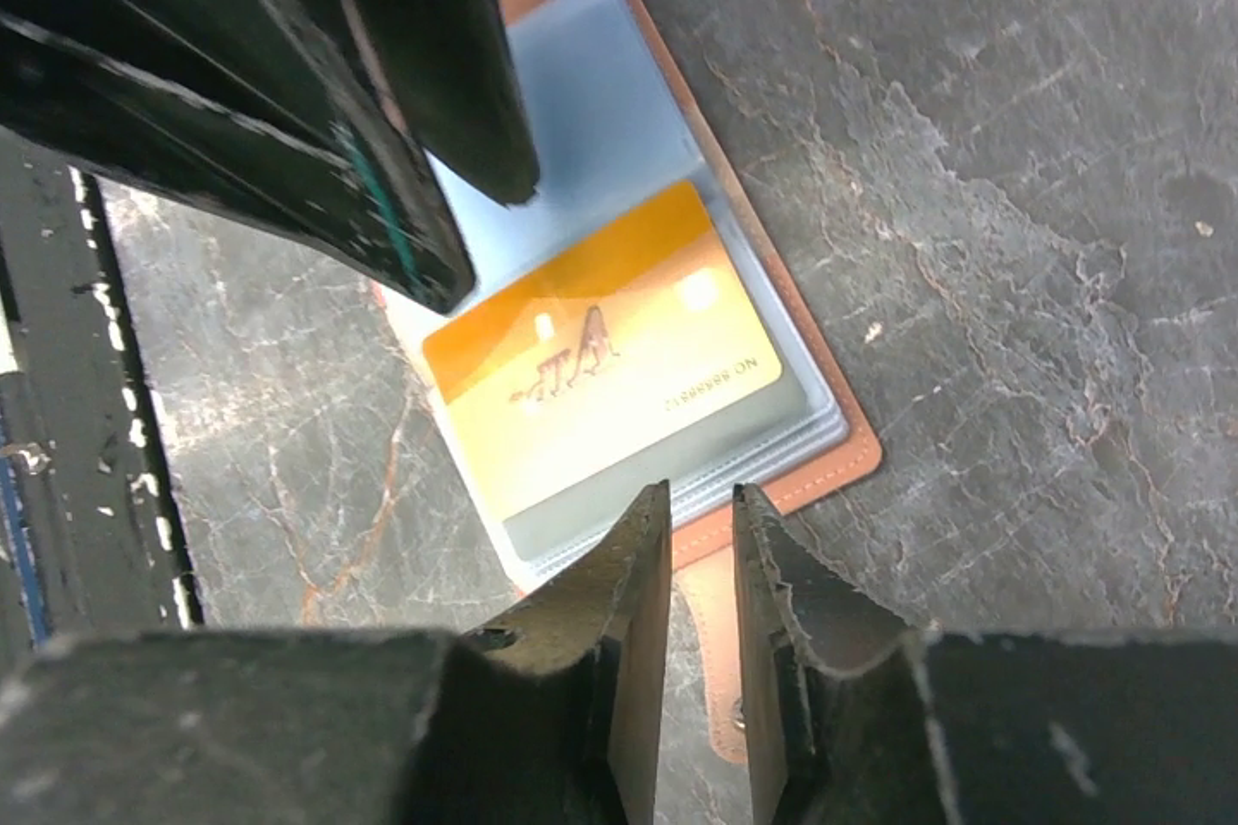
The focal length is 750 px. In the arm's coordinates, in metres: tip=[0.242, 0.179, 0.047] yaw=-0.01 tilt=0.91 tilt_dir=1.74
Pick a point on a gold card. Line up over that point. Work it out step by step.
Gold card: at (618, 344)
Going straight down, the gripper lands at: (739, 481)
Offset right in the image ≈ -0.029 m
Offset up in the image ≈ 0.034 m
Image right, in the arm's axes = (cos(yaw), sin(yaw)) = (cos(-0.01), sin(-0.01)) = (1.000, -0.010)
Image up, in the arm's axes = (-sin(yaw), cos(yaw)) = (0.010, 1.000)
Move = offset right × image right + offset up × image up = -0.029 × (1.000, -0.010) + 0.034 × (0.010, 1.000) = (-0.029, 0.034) m
Target = tip + move = (0.242, 0.179) + (-0.029, 0.034) = (0.213, 0.213) m
Distance to move = √((-0.029)² + 0.034²) = 0.045 m
Lined up before moving (within 0.02 m)? 0.045 ≥ 0.02, so no
